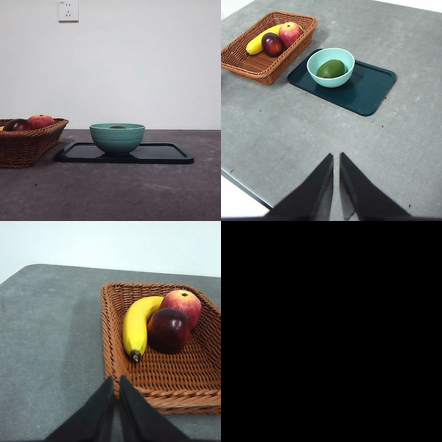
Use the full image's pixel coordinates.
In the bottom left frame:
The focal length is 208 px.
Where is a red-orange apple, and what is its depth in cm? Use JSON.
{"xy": [182, 304], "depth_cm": 34.0}
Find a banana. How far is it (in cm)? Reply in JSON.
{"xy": [137, 324], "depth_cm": 32.1}
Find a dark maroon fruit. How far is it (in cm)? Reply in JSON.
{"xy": [168, 329], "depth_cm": 30.1}
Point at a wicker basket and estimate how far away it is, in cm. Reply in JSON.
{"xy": [182, 391], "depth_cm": 19.7}
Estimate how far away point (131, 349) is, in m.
0.287
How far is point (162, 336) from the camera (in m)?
0.307
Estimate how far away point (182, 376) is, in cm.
29.0
